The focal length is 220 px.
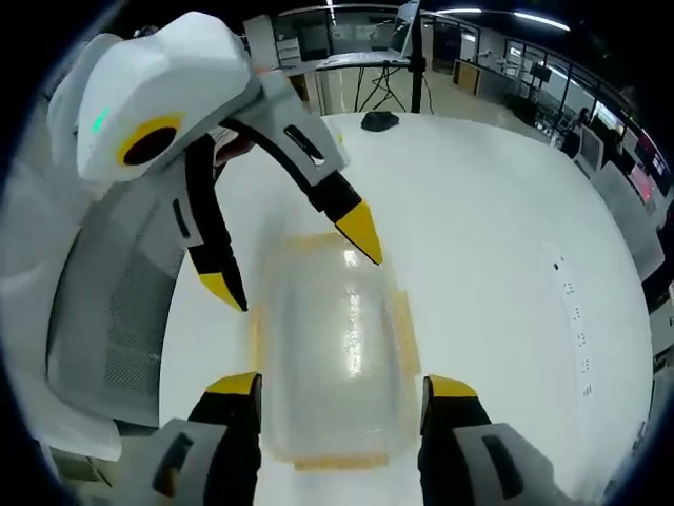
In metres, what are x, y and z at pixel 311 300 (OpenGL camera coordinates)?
(-0.030, -0.035, -0.241)

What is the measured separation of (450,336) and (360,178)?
264 millimetres

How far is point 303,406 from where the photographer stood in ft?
0.61

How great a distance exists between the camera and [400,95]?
1.77m

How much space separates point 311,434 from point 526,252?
36.1 cm

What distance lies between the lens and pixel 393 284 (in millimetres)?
240

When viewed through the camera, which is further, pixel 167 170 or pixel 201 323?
pixel 201 323

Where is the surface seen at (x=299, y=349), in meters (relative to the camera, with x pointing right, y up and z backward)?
(-0.039, -0.082, -0.215)

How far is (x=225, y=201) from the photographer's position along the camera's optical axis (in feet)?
1.14

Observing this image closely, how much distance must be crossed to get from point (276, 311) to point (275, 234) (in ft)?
0.36

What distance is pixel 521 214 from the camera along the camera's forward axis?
274 millimetres

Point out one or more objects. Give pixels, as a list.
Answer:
- clear plastic food container [332, 348]

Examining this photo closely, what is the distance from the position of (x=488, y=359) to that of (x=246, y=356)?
26.2cm

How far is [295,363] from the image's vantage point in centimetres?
20.8

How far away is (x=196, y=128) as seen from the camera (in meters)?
0.06

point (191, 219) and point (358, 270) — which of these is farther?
point (358, 270)

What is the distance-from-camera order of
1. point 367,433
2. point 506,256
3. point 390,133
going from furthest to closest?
point 390,133
point 506,256
point 367,433

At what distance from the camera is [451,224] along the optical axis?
274mm
